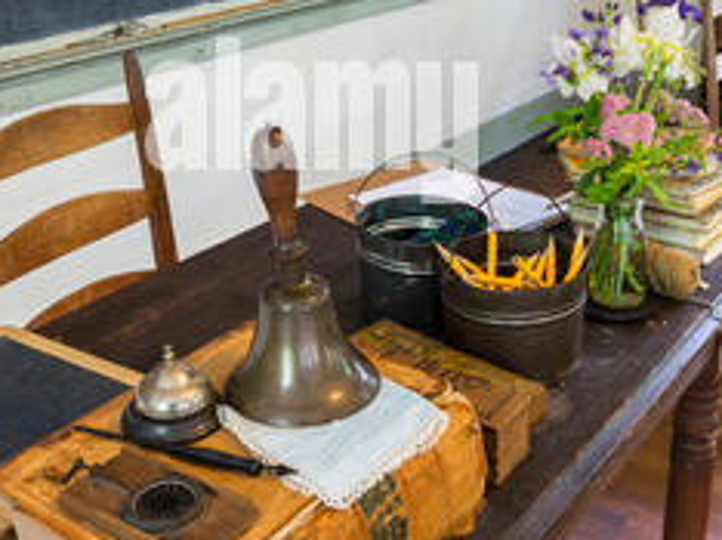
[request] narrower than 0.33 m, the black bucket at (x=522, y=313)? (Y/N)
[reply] Y
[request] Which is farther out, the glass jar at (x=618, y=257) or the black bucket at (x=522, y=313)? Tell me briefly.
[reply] the glass jar
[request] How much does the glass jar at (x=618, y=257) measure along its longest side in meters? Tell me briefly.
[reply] I'd put the glass jar at (x=618, y=257) at 0.12 m.
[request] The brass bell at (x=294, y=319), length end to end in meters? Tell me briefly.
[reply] Roughly 0.25 m at its longest.
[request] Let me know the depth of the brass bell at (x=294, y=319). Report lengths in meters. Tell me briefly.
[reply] Approximately 1.05 m.
